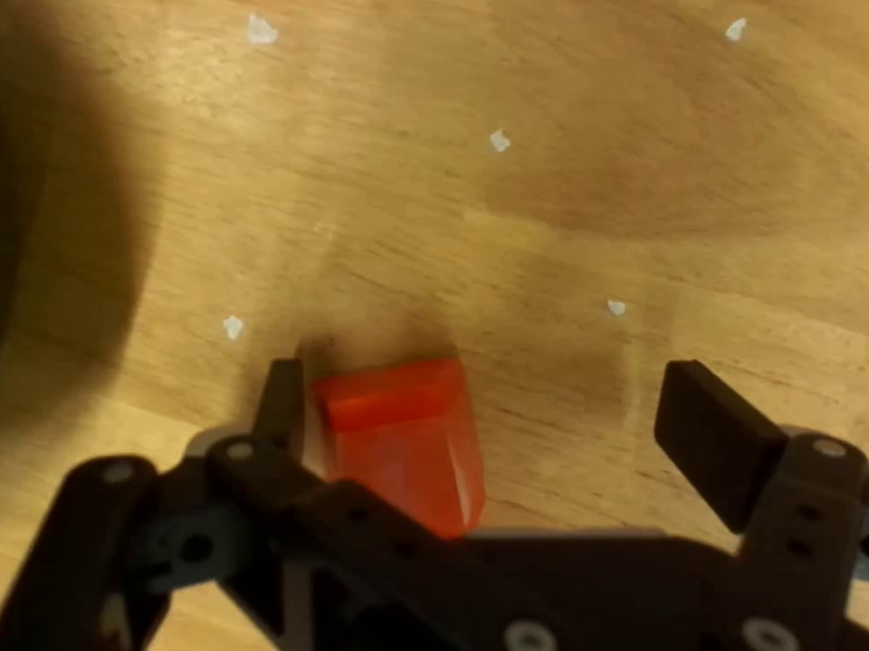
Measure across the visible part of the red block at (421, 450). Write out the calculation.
Real size ≈ 3.6 cm
Edges: (325, 466), (478, 441)
Apparent size = sqrt((478 - 325)^2 + (466 - 441)^2) = 155 px
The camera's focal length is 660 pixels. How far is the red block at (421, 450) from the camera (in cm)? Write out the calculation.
Distance = focal length * real size / apparent size = 660 * 3.6 / 155 = 15.3 cm
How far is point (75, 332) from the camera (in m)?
0.173
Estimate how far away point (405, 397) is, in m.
0.143
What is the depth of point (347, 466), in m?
0.141
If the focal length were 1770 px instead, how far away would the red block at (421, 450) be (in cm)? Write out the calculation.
Distance = focal length * real size / apparent size = 1770 * 3.6 / 155 = 41.1 cm
